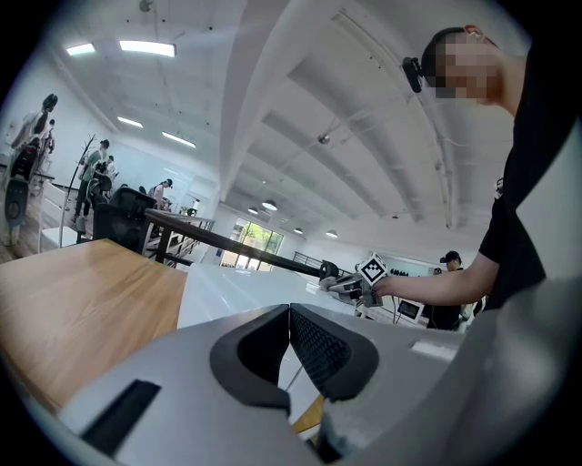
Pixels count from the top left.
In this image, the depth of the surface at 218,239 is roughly 89.3 cm.
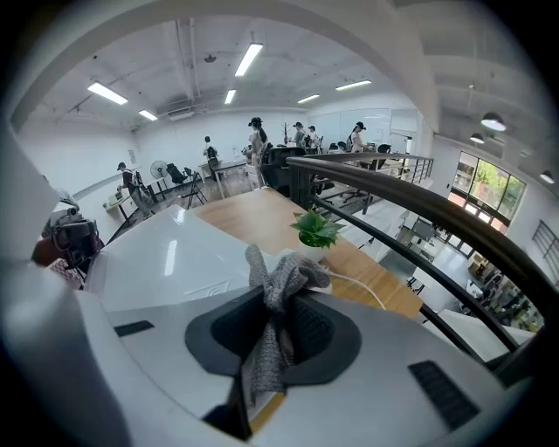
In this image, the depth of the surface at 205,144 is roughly 453.4 cm.
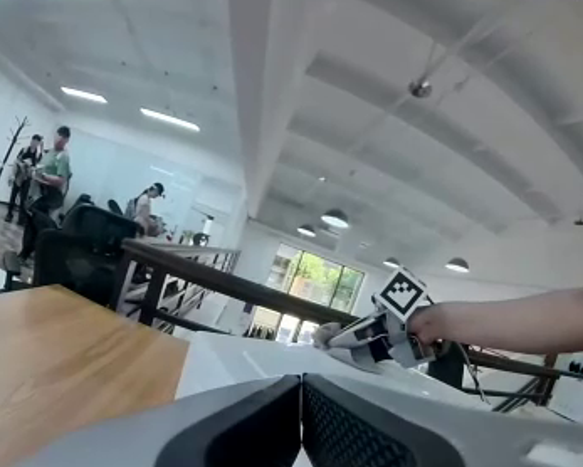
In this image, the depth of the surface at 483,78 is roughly 202.6 cm.
